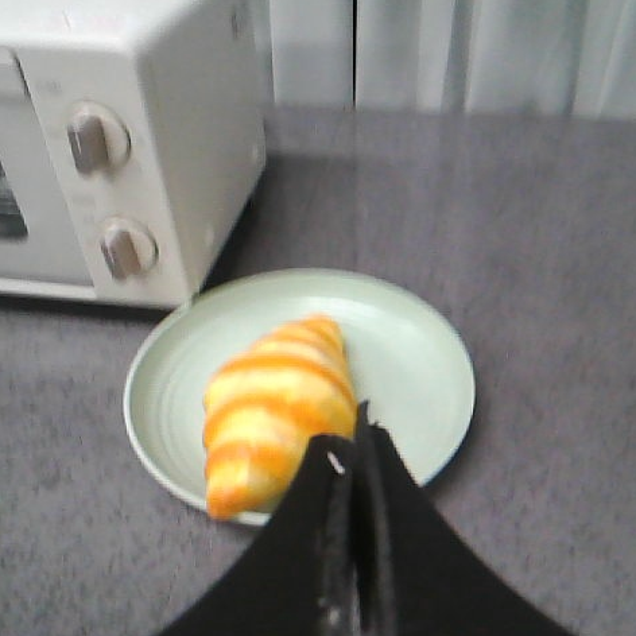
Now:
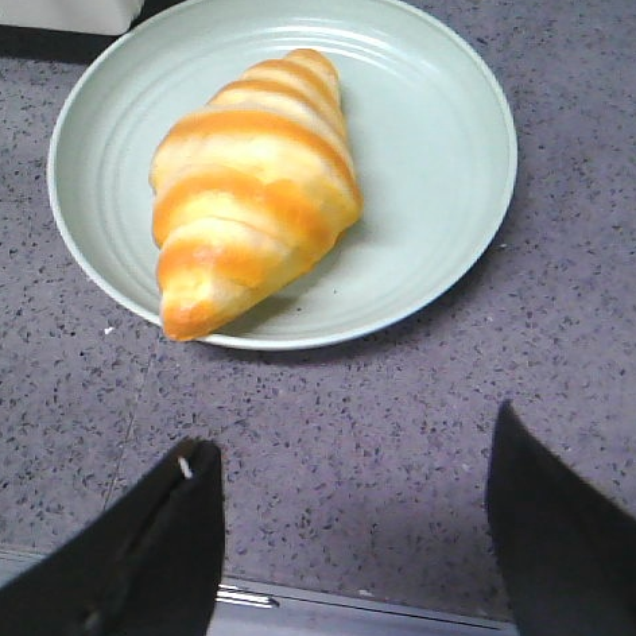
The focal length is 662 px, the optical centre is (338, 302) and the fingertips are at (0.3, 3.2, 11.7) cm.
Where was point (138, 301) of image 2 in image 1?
[186, 488]
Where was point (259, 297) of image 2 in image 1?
[280, 483]
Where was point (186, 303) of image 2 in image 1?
[227, 486]
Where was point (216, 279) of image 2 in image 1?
[250, 468]
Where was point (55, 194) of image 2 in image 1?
[129, 413]
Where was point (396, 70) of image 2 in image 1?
[383, 330]
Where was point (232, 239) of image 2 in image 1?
[264, 440]
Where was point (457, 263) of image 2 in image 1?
[436, 462]
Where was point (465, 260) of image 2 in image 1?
[442, 460]
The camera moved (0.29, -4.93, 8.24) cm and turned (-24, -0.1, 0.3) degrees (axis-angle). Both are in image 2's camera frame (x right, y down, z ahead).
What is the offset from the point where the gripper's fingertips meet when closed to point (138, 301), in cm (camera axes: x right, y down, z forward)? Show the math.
Match in image 1: (186, 488)
Lens distortion: small
Without the rotation = (186, 488) rotated by (24, 0.1, -0.3) degrees = (192, 206)
Parallax in y = 206 - 301 = -95 px
Pixels from centre = 206 - 302 = -96 px
Depth = (focal length * move down - pixels from centre * move ahead) / parallax = (662 * (-4.93) - (-96) * 8.24) / (-95) = (-3263.66 - (-791.04)) / (-95) = -2472.62 / (-95) = 26.0 cm
Right of the camera = (x - centre x) * depth / focal length = (138 - 338) * 26.0 / 662 = -7.9 cm
Down from the camera = (y - centre y) * depth / focal length = (301 - 302) * 26.0 / 662 = 0.0 cm
From the fingertips = (right, down, depth) - fingertips = (-7.9, 0.0, 26.0) - (0.3, 3.2, 11.7) = (-8.2, -3.2, 14.3) cm
Between the fingers? no
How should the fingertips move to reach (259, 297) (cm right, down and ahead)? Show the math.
Match in image 1: (280, 483)
Lens distortion: small
Without the rotation = (280, 483) rotated by (24, 0.1, -0.3) degrees = (283, 201)
Parallax in y = 201 - 297 = -96 px
Pixels from centre = 201 - 302 = -101 px
Depth = (focal length * move down - pixels from centre * move ahead) / parallax = (662 * (-4.93) - (-101) * 8.24) / (-96) = (-3263.66 - (-832.24)) / (-96) = -2431.42 / (-96) = 25.3 cm
Right of the camera = (x - centre x) * depth / focal length = (259 - 338) * 25.3 / 662 = -3.0 cm
Down from the camera = (y - centre y) * depth / focal length = (297 - 302) * 25.3 / 662 = -0.2 cm
From the fingertips = (right, down, depth) - fingertips = (-3.0, -0.2, 25.3) - (0.3, 3.2, 11.7) = (-3.3, -3.4, 13.6) cm
Between the fingers? no
